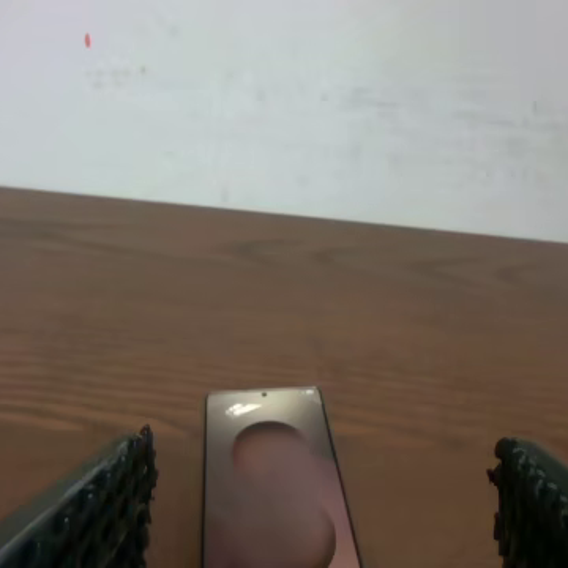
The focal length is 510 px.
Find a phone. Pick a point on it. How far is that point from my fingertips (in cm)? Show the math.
Where the fingertips would meet: at (333, 465), depth: about 9.5 cm
Phone: at (276, 521), depth: about 26.3 cm
Ahead = object depth - fingertip depth = 26.3 - 9.5 = 16.8 cm
Right of the fingertips: about -3.1 cm
Down from the fingertips: about 8.8 cm
Straight-line distance = sqrt(ahead^2 + right^2 + down^2) = sqrt(16.8^2 + (-3.1)^2 + 8.8^2) = 19.2 cm
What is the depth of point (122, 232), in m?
0.518
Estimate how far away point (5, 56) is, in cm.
50.7
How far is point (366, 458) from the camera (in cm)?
31.6
